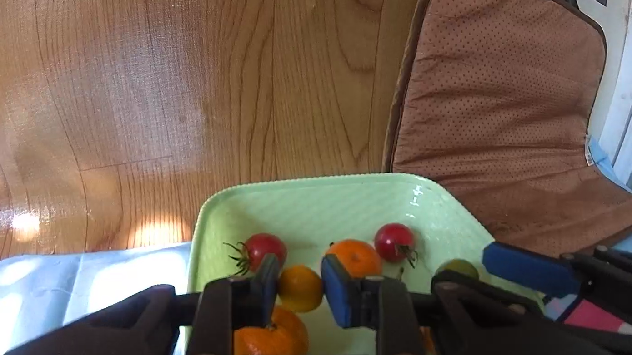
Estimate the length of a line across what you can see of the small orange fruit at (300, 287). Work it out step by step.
Real size ≈ 2.1 cm
Edges: (300, 264), (300, 312)
Apparent size = 312 - 264 = 48 px
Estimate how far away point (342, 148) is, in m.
0.311
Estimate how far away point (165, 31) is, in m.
0.205
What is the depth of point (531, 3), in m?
0.248
